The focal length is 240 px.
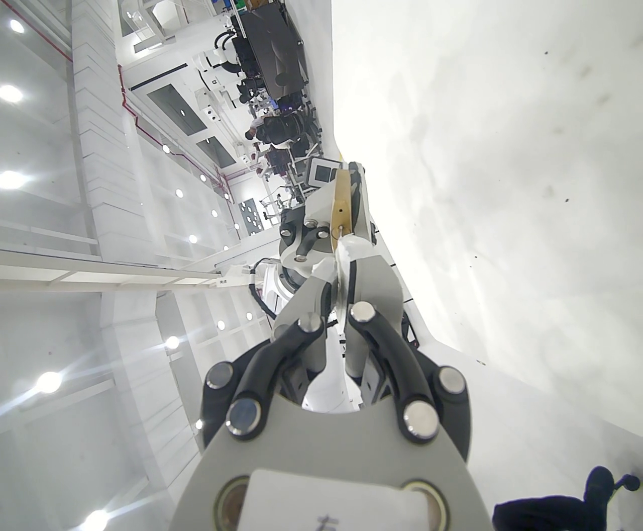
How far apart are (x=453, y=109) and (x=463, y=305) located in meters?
0.27

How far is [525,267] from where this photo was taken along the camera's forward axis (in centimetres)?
21.0

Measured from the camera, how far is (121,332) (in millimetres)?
2647

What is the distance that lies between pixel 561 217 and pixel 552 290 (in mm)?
68

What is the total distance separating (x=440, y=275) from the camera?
1.278ft

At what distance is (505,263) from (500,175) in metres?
0.09

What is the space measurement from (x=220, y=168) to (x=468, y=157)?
753.1 cm

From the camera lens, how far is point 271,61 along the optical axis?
3.39 metres

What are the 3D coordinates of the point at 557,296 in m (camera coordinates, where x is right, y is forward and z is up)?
(0.189, 0.189, -0.030)

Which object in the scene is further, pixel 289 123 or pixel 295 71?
pixel 289 123

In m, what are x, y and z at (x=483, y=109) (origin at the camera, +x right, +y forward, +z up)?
(0.125, 0.183, 0.118)

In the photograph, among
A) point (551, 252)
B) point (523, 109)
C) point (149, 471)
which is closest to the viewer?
point (523, 109)

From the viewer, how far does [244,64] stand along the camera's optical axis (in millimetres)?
3443

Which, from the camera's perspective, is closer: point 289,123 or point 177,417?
point 177,417

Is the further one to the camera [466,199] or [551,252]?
[466,199]

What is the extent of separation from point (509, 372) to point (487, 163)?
10.93 inches

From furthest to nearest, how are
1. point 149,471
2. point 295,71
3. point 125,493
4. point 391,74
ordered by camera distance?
1. point 295,71
2. point 149,471
3. point 125,493
4. point 391,74

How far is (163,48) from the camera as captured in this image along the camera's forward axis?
3.88 m

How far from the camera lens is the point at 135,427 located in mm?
2460

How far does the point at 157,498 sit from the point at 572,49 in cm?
403.6

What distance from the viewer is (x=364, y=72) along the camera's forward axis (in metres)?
0.35

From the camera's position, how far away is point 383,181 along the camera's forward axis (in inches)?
18.20

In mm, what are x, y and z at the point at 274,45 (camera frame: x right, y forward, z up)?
(-730, 3267, 3058)
